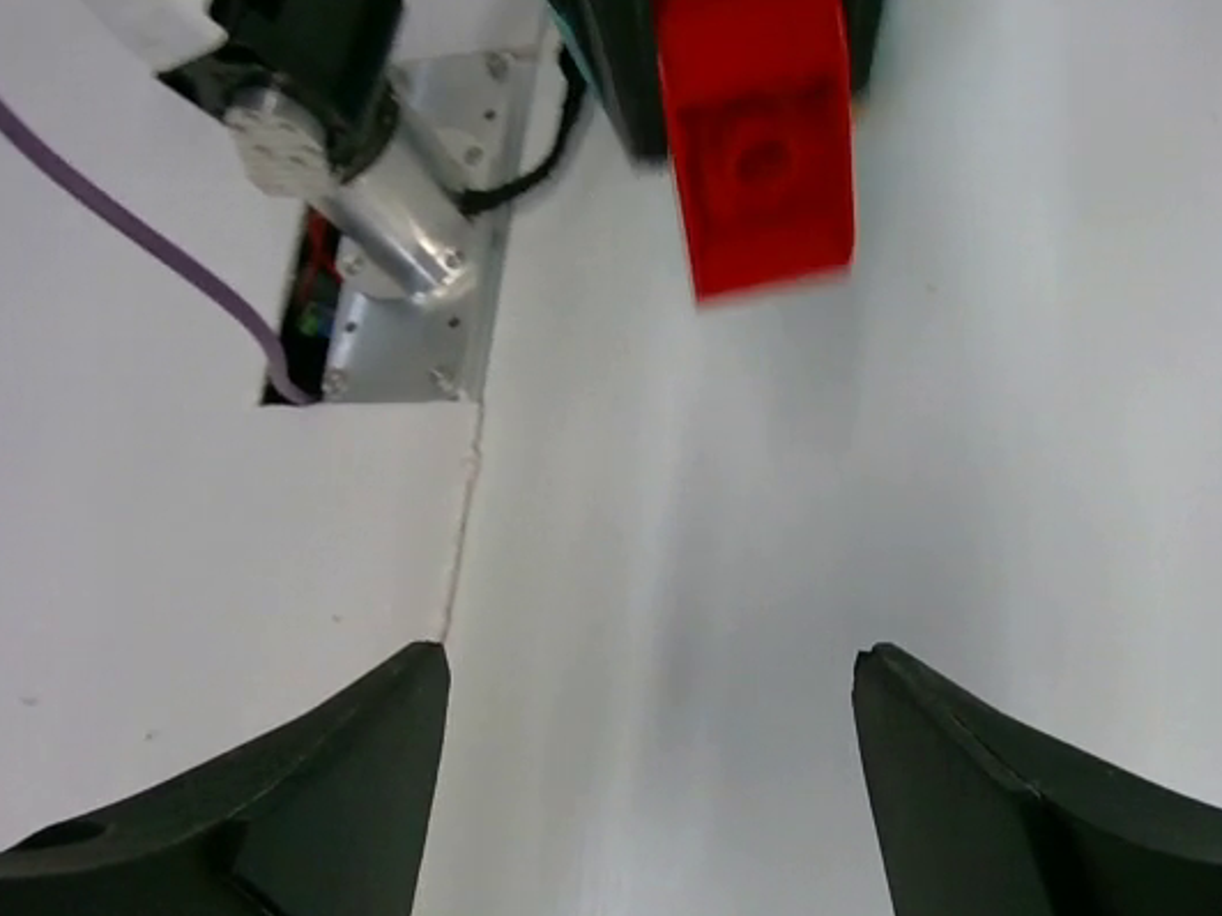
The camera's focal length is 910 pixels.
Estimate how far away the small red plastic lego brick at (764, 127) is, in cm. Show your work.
Actual size ≈ 3.3 cm
Edges: (670, 136), (849, 120)
Size in the image = √((849 − 670)² + (136 − 120)²) = 180 px
Distance from the camera = focal length × actual size / size in the image = 910 × 3.3 / 180 = 16.7 cm
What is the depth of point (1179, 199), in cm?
36.8
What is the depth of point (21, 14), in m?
0.62
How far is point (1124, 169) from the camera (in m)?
0.38
